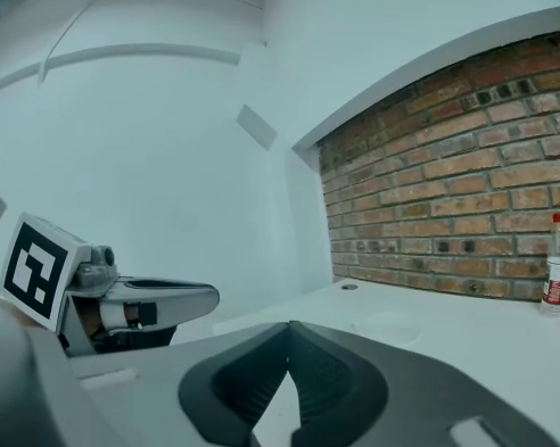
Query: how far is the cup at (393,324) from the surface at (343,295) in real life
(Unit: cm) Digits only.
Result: 34.4
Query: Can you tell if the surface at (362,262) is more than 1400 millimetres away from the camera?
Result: No.
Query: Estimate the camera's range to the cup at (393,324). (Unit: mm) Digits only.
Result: 225
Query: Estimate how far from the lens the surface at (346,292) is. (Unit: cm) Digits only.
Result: 56.9
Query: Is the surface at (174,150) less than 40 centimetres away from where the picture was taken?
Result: No.
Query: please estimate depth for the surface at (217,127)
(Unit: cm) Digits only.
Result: 80.4
